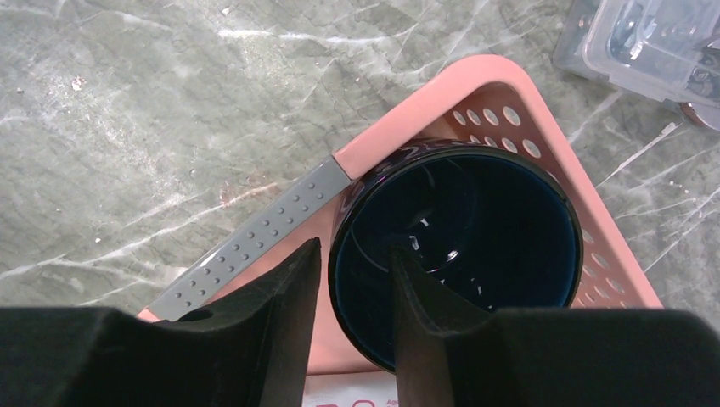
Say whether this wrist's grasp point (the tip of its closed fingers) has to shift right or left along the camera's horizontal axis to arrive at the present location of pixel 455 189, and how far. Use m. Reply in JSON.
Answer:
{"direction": "right", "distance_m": 0.051}

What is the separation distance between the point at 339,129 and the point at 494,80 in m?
0.10

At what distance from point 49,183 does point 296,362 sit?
171mm

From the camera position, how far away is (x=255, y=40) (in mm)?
181

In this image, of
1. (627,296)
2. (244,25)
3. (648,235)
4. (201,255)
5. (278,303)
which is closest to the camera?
(278,303)

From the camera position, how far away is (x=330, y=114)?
7.62 inches

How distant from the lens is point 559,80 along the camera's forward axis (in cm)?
20.3

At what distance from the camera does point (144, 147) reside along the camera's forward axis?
18.7 centimetres

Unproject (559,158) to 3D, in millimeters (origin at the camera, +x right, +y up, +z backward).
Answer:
(66, 15, -125)

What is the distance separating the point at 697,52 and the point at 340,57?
162 millimetres

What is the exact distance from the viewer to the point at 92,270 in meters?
0.20

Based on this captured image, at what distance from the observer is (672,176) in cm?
22.6

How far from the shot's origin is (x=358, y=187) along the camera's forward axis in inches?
4.82

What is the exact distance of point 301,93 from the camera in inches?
7.45

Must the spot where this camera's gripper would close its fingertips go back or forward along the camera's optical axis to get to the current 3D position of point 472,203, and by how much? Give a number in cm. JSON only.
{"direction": "forward", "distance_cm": 3.8}

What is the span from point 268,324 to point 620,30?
0.19 metres

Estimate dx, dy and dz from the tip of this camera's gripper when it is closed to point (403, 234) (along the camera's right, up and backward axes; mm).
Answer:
(26, 1, -53)

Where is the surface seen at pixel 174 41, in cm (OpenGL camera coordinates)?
(-9.3, 7.8, -17.6)

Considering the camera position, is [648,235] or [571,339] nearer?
[571,339]

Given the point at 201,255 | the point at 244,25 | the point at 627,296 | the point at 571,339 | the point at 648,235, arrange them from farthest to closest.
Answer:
the point at 648,235 → the point at 201,255 → the point at 244,25 → the point at 627,296 → the point at 571,339

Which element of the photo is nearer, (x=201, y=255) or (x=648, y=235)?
(x=201, y=255)

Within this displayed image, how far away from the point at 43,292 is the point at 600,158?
0.33 meters

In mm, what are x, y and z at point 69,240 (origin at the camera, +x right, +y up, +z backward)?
(-158, -21, -193)

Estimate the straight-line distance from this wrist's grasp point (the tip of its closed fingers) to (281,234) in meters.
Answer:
0.04

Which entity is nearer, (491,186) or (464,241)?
(491,186)

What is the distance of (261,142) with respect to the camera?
0.633 feet

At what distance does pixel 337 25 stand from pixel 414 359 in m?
0.16
